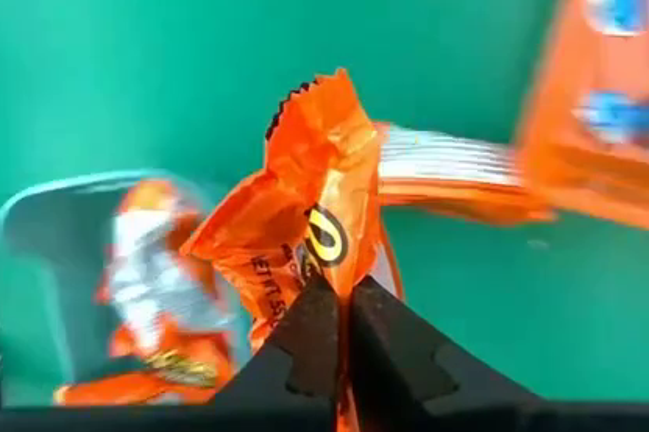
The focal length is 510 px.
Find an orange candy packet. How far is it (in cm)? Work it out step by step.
Location: (292, 226)
Edges: (221, 271), (376, 170)
Size in pixels = √((376 - 221)² + (271 - 170)²) = 185 px
Real size ≈ 4.0 cm
Depth = focal length × real size / size in pixels = 510 × 4.0 / 185 = 11.0 cm
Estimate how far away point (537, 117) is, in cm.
18.2
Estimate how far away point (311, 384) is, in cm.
6.3
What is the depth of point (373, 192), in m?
0.10
